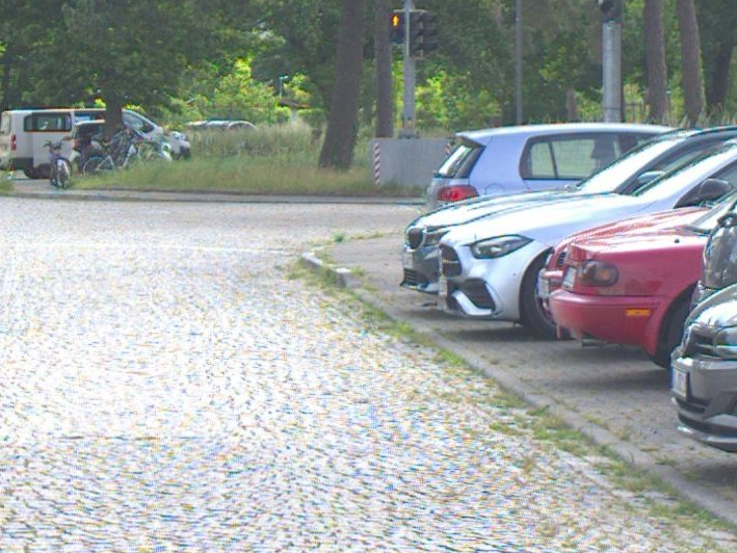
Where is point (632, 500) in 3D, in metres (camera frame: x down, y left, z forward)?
(0.94, -1.11, 15.17)

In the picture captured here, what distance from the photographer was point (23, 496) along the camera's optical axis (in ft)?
45.9

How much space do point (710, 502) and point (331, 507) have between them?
1935 mm

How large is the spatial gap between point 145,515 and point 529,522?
154 cm

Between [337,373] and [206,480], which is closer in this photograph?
[206,480]

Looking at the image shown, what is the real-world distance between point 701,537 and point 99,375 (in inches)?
279

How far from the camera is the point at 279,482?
1519cm

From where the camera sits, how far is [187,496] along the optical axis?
14.2 metres

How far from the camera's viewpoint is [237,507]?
13.9 meters

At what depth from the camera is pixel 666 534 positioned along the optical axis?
45.8 ft

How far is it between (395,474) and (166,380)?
5055 mm

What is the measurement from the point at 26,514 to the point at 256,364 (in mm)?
8457

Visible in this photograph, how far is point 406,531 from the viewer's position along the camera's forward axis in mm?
13485

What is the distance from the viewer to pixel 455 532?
534 inches

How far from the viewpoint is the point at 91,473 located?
49.0 feet

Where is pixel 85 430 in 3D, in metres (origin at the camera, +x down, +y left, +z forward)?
(0.74, 1.37, 17.25)

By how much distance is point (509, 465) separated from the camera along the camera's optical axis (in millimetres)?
16075

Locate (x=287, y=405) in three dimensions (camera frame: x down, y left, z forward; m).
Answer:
(0.68, 0.43, 18.86)

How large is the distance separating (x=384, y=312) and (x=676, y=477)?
1307 centimetres
